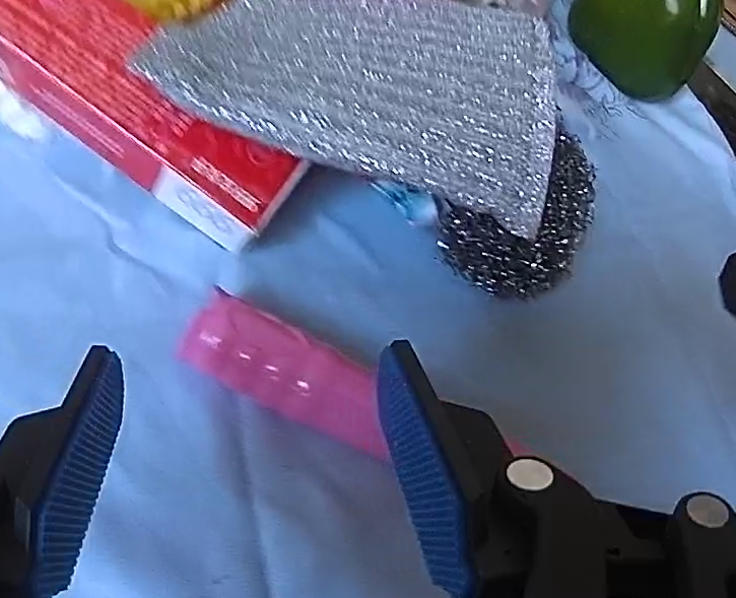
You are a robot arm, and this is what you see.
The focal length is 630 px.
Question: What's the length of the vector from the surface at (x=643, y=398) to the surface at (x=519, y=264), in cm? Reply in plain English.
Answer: Best guess: 8.2 centimeters.

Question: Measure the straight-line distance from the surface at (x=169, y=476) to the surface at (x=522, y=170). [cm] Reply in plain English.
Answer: 13.5 centimeters

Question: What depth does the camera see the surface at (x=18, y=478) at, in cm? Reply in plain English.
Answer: The depth is 7.4 centimeters.

